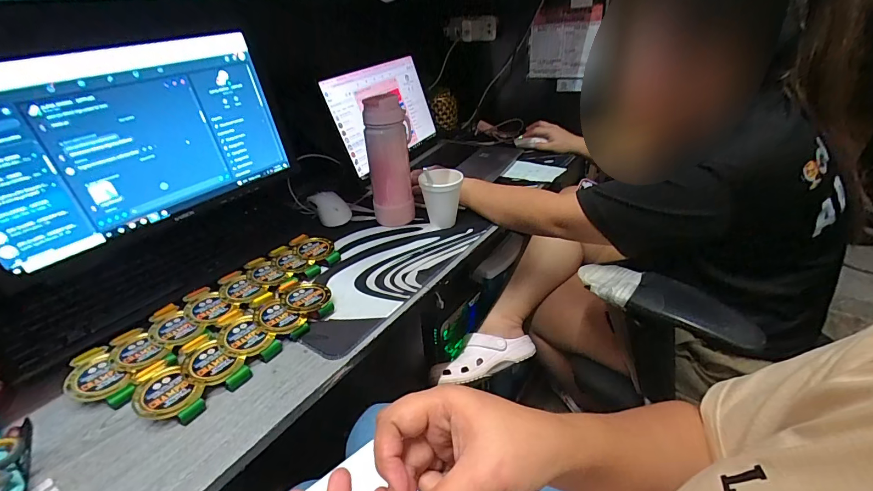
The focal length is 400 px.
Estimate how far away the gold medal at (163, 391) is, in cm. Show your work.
Edge pixels: (131, 404), (204, 404)
Real span ≈ 7.8 cm
Apparent span = 204 − 131 = 73 px
Distance from the camera = focal length × real span / apparent span = 400 × 7.8 / 73 = 42.7 cm
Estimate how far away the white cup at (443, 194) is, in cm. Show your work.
Edge pixels: (441, 168), (441, 229)
Real span ≈ 11.0 cm
Apparent span = 229 − 168 = 61 px
Distance from the camera = focal length × real span / apparent span = 400 × 11.0 / 61 = 72.1 cm
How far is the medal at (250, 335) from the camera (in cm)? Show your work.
Edge pixels: (228, 324), (261, 352)
Real span ≈ 5.3 cm
Apparent span = √((261 − 228)² + (352 − 324)²) = 43 px
Distance from the camera = focal length × real span / apparent span = 400 × 5.3 / 43 = 49.3 cm
